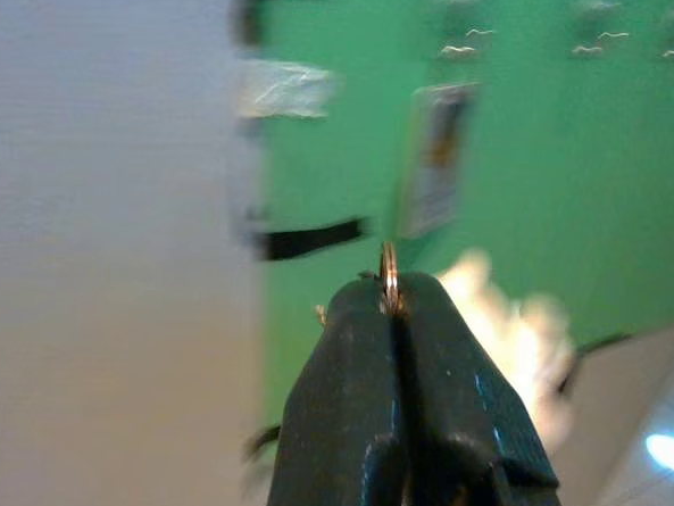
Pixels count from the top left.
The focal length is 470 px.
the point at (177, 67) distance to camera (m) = 0.222
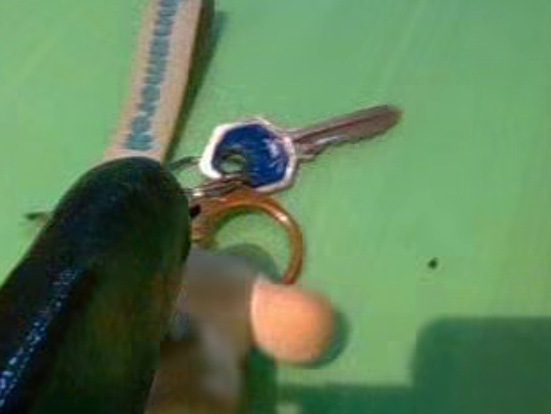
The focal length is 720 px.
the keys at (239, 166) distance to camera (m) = 0.164
